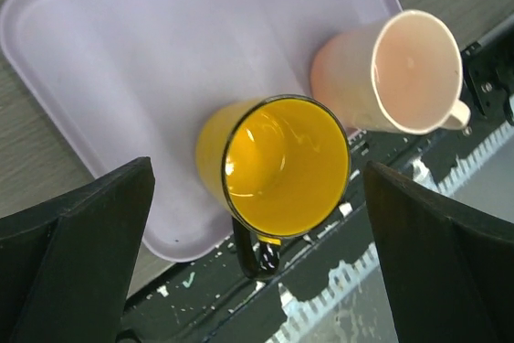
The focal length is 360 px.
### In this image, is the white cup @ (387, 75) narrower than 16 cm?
yes

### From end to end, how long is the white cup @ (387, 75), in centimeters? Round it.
close to 12 cm

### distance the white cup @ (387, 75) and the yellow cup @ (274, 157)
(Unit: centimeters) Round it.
Somewhere around 13 cm.

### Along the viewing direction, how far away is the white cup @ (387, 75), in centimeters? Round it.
About 32 cm.

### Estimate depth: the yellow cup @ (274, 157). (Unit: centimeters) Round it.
It's about 29 cm away.

